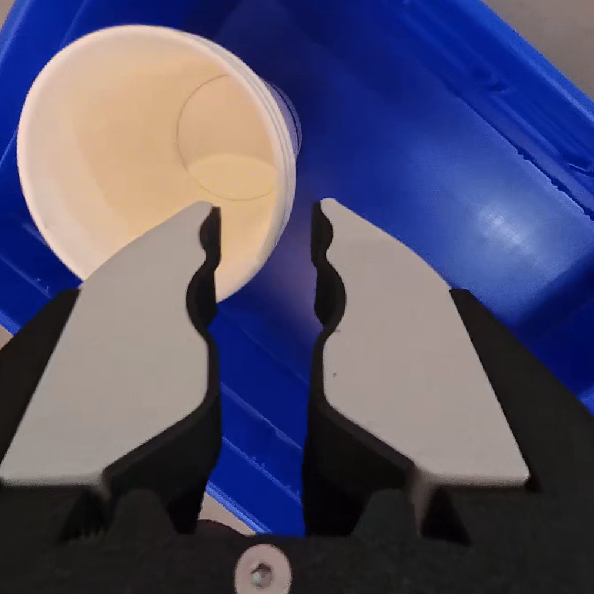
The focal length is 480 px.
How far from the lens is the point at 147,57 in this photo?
141 millimetres

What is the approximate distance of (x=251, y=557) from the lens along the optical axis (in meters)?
0.054

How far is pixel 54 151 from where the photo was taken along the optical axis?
0.493 feet

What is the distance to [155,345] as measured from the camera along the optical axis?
3.20 inches

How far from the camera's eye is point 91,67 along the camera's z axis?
0.137m

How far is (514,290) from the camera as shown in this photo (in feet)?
0.895

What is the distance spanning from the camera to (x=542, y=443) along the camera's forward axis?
0.233 ft

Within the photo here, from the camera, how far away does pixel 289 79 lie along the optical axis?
0.788ft

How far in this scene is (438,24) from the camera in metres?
0.161
